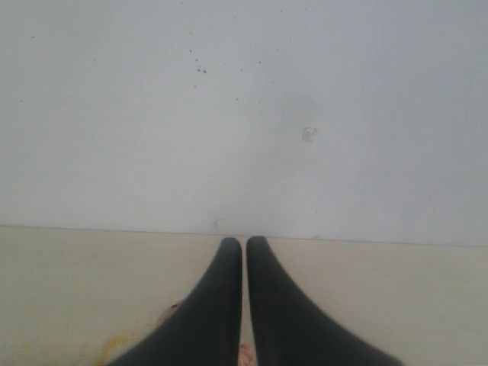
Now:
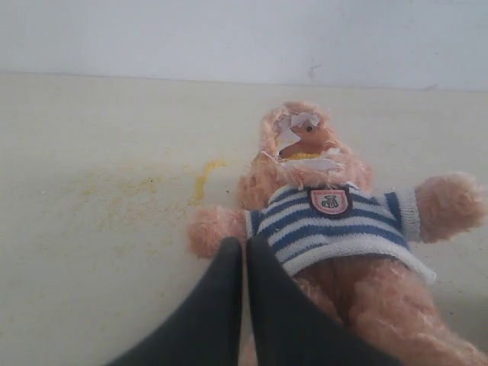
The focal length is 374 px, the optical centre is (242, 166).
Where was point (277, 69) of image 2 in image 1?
[185, 221]
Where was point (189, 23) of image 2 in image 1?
[103, 184]
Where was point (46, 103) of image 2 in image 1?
out of view
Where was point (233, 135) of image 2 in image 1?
[137, 300]
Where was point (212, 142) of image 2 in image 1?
[115, 311]
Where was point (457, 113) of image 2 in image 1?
[335, 265]
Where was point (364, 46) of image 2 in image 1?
[259, 206]
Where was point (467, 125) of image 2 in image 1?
[342, 278]
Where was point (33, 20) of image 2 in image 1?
out of view
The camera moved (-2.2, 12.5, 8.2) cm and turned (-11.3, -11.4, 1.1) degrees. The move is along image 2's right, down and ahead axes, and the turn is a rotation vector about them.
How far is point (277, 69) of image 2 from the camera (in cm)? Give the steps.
Match in image 1: (185, 221)
Lens distortion: small
With the camera's turn undone = (185, 221) rotated by (11.3, 11.4, -1.1) degrees = (261, 147)
Disparity in y = 147 - 69 = 78 px
Pixels from centre = 147 - 166 = -19 px
Depth = (focal length × move down - pixels from centre × move ahead) / disparity = (374 × 12.5 - (-19) × 8.2) / 78 = (4675 - (-155.8)) / 78 = 4830.8 / 78 = 61.9 cm
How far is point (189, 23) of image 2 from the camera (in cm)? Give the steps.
Match in image 1: (103, 184)
Lens distortion: small
With the camera's turn undone = (103, 184) rotated by (11.3, 11.4, -1.1) degrees = (182, 112)
Disparity in y = 112 - 23 = 89 px
Pixels from centre = 112 - 166 = -54 px
Depth = (focal length × move down - pixels from centre × move ahead) / disparity = (374 × 12.5 - (-54) × 8.2) / 89 = (4675 - (-442.8)) / 89 = 5117.8 / 89 = 57.5 cm
